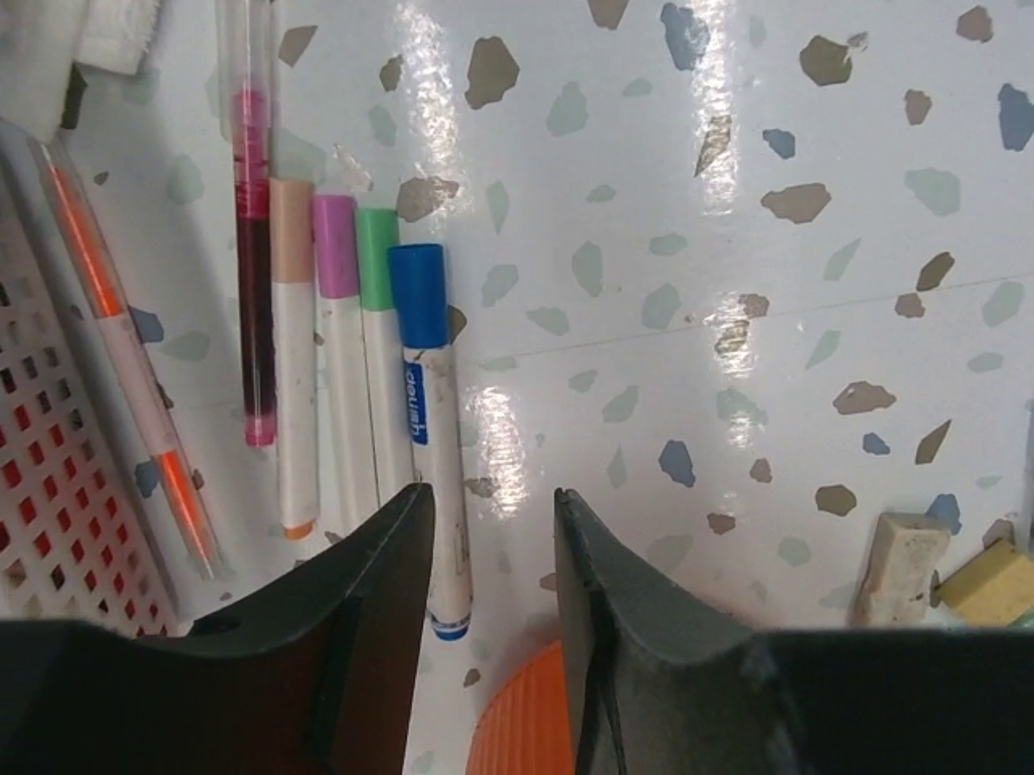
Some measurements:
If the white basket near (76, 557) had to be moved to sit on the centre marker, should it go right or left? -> right
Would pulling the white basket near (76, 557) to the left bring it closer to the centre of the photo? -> no
